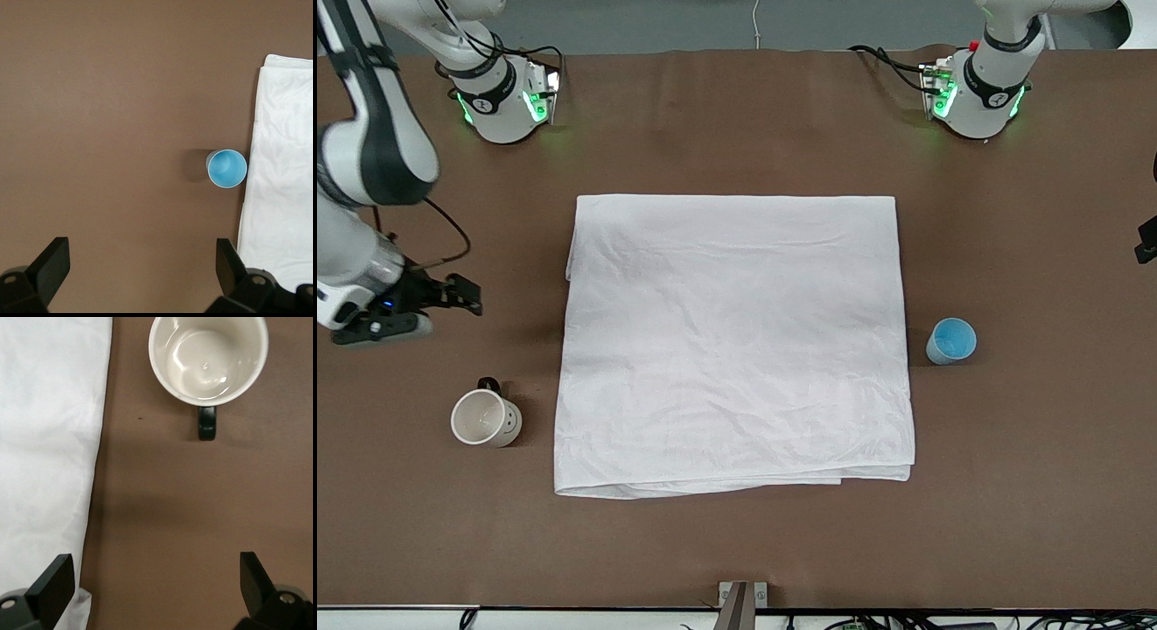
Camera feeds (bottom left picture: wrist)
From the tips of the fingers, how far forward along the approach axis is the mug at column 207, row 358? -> 15.3 cm
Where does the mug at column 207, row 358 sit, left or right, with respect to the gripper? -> right
